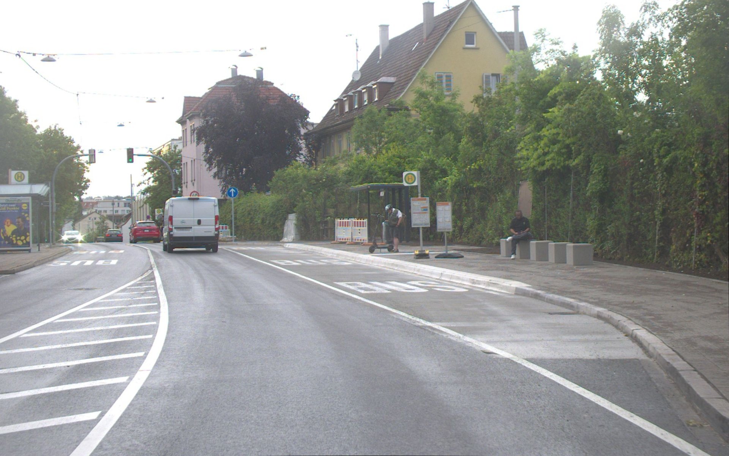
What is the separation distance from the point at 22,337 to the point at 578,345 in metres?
6.80

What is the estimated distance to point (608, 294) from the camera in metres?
21.7

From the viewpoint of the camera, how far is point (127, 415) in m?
9.79

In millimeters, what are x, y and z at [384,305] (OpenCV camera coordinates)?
(363, 1326, 21214)

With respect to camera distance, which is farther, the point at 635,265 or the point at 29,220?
the point at 29,220

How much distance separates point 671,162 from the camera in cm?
2880

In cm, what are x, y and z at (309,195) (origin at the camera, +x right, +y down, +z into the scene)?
(-279, -147, 6919)

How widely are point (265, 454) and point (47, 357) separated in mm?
6275

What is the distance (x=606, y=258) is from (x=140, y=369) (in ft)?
74.8

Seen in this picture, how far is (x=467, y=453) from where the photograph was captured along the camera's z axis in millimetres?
8014

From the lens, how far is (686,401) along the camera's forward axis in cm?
1032

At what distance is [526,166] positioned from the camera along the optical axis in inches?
1690

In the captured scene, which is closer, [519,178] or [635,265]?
[635,265]

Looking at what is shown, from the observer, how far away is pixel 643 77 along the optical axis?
30685 mm

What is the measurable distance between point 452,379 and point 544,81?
28.4 metres

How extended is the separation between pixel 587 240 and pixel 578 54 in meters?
5.19

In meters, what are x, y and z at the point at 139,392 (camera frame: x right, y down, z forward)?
(-1.88, 1.42, 10.98)

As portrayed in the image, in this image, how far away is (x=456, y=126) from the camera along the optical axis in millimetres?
58076

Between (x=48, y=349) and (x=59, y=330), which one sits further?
(x=59, y=330)

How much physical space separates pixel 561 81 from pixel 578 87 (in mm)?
5379

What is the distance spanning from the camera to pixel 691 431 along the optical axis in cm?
878

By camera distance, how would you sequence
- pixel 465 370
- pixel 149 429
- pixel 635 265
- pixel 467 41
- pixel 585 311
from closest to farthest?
pixel 149 429
pixel 465 370
pixel 585 311
pixel 635 265
pixel 467 41

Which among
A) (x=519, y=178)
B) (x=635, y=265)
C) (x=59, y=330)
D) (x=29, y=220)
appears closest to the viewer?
(x=59, y=330)
